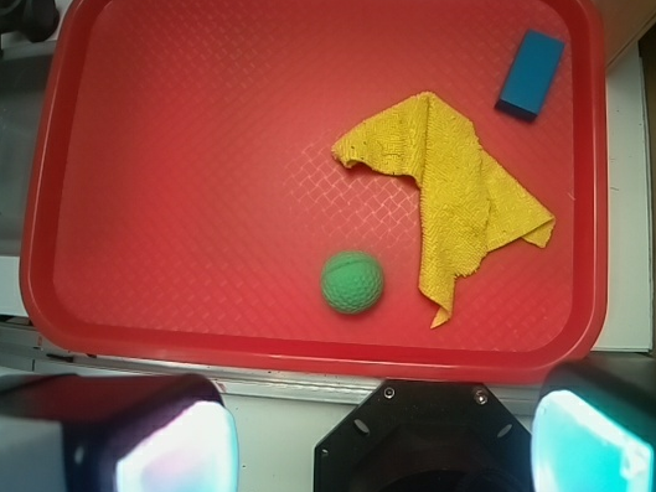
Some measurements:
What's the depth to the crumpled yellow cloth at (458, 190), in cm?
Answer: Approximately 28 cm.
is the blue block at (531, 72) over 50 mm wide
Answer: No.
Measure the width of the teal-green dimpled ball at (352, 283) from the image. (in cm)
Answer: Approximately 4 cm.
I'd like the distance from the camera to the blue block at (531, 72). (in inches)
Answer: Approximately 11 in.
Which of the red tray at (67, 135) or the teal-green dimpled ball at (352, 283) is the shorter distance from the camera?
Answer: The teal-green dimpled ball.
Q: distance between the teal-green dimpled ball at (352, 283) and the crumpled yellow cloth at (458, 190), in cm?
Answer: Approximately 10 cm.
